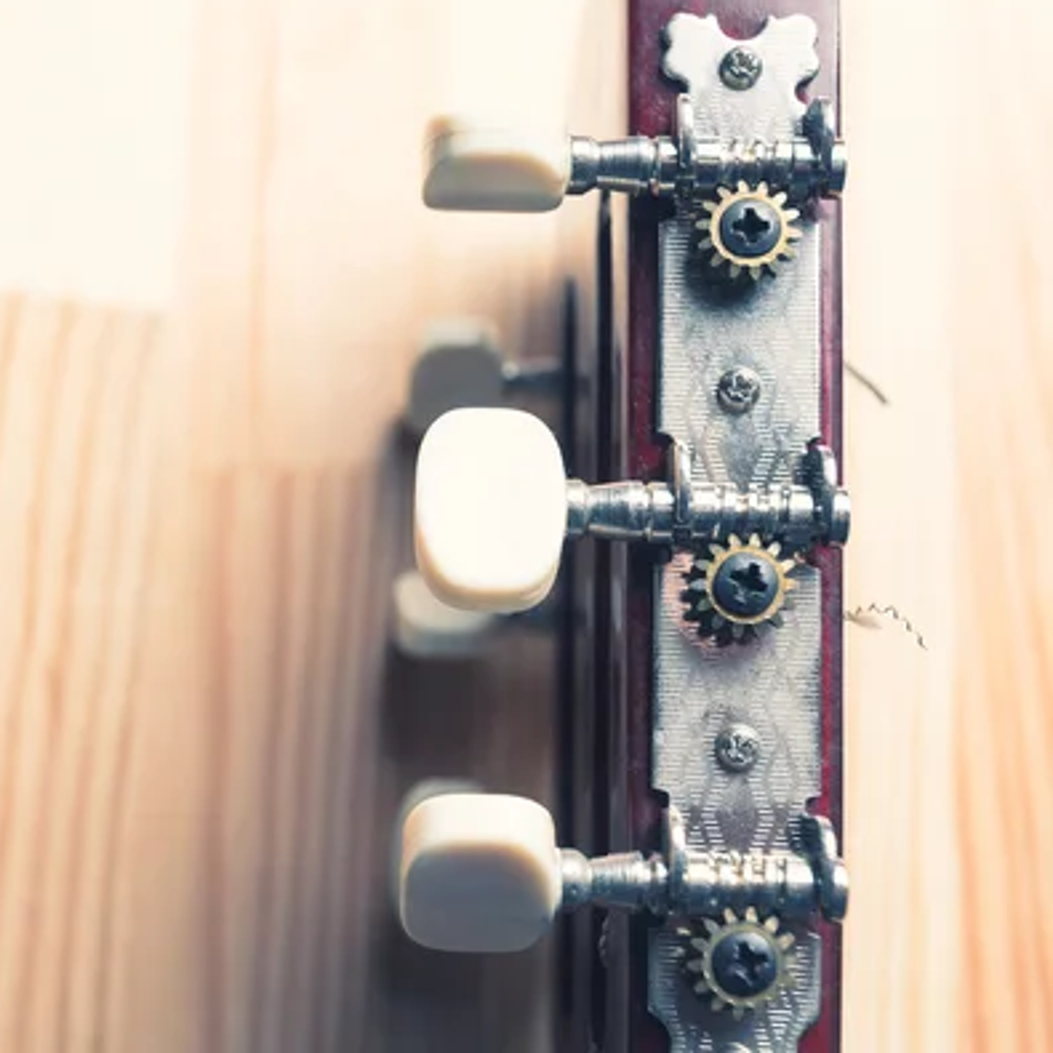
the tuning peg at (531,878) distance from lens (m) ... 0.273
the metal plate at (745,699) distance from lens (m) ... 0.286
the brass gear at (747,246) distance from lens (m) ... 0.285
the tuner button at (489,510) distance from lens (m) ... 0.277
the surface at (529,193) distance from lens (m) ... 0.286
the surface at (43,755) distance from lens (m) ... 0.327
